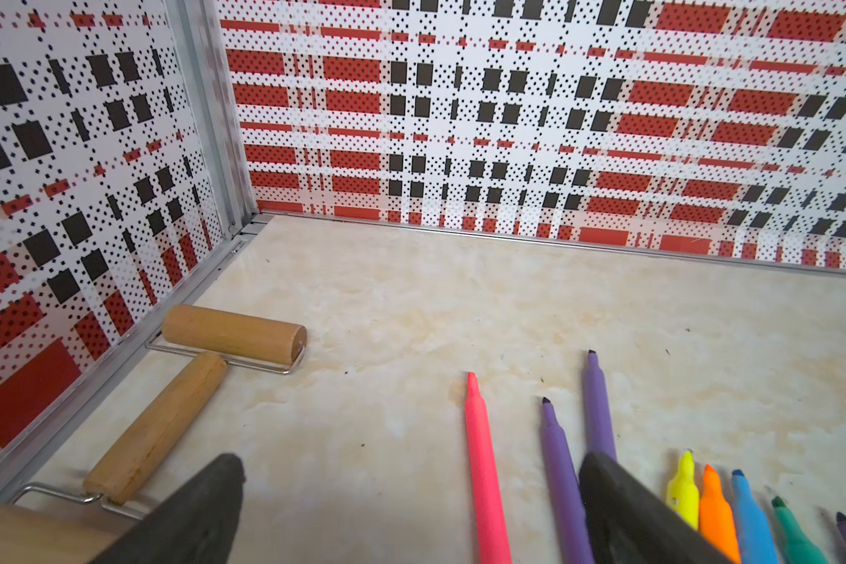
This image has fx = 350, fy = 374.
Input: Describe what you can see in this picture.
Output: Several colorful markers and some wooden rollers lie on a cream marbled surface, with red, black and white patterned panels behind and to the left, and dark gripper fingers at the bottom.
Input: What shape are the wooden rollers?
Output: They are cylinders.
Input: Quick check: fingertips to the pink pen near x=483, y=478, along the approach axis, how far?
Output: Looks like 71 millimeters.
